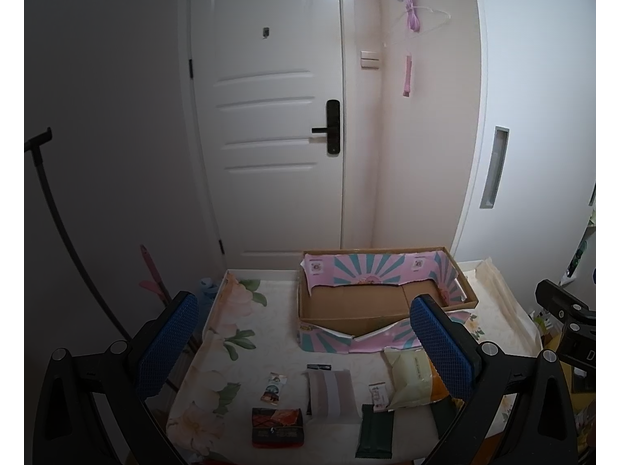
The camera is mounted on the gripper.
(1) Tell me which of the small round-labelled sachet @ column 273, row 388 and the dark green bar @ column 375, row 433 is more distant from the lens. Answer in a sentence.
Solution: Out of the small round-labelled sachet @ column 273, row 388 and the dark green bar @ column 375, row 433, the one further from the camera is the small round-labelled sachet.
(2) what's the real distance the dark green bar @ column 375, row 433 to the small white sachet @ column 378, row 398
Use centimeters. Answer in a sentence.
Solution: distance from the dark green bar @ column 375, row 433 to the small white sachet @ column 378, row 398 is roughly 6.4 cm
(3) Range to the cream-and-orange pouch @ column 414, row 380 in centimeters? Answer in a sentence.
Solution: Seen from the camera, the cream-and-orange pouch @ column 414, row 380 lies at a depth of 30.5 cm.
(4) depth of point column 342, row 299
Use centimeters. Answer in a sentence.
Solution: The range from the camera to point column 342, row 299 is 51.7 cm.
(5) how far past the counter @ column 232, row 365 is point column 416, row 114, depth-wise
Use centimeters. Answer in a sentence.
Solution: The distance from the camera to point column 416, row 114 minus the distance to the counter @ column 232, row 365 comes out to 30.7 cm.
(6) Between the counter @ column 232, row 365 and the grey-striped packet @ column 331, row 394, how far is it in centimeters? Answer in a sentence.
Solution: distance from the grey-striped packet @ column 331, row 394 to the counter @ column 232, row 365 is roughly 18.8 cm
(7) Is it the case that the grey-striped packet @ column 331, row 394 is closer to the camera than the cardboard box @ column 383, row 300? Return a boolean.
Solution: true
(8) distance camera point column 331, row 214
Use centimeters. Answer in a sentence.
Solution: Judging by eye, point column 331, row 214 is 140.1 cm from the camera.
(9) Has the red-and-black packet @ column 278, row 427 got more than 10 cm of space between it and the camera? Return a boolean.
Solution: true
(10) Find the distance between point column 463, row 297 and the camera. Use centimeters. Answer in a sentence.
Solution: The z-distance from the camera to point column 463, row 297 is 39.7 cm.
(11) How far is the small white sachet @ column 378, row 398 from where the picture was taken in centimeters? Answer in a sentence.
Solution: Measured from the camera, the small white sachet @ column 378, row 398 is 32.8 cm away.
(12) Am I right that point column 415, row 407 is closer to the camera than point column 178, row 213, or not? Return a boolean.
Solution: true
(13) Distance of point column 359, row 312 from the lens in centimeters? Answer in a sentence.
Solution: Point column 359, row 312 has a depth from the camera of 49.2 cm.
